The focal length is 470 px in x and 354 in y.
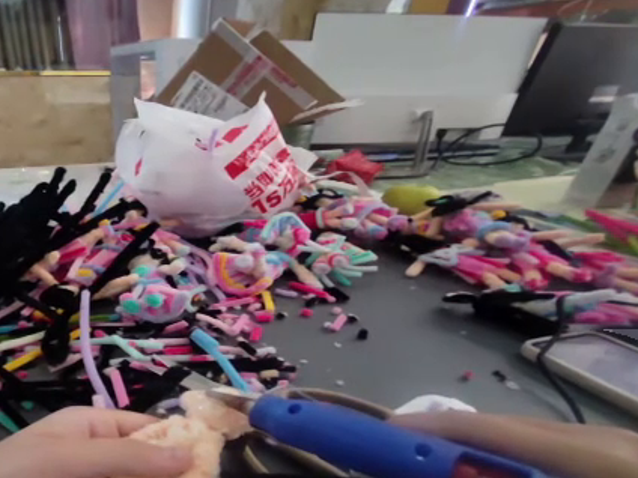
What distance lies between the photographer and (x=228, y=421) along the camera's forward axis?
7.73 inches

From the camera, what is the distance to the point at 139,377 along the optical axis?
0.985ft

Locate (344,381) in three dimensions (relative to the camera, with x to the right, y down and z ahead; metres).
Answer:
(0.017, 0.137, 0.363)

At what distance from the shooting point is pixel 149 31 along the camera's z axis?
3648 millimetres

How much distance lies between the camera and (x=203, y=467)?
173 mm

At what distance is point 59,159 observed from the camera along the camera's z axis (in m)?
2.19

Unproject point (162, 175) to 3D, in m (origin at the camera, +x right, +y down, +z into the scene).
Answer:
(-0.162, -0.094, 0.495)

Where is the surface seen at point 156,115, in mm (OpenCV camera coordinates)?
(-174, -183, 517)

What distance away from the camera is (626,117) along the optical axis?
3.245 ft

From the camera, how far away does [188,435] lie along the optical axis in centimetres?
18.7

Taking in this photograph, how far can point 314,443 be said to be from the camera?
0.570 ft

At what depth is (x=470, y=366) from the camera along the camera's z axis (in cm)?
42.4
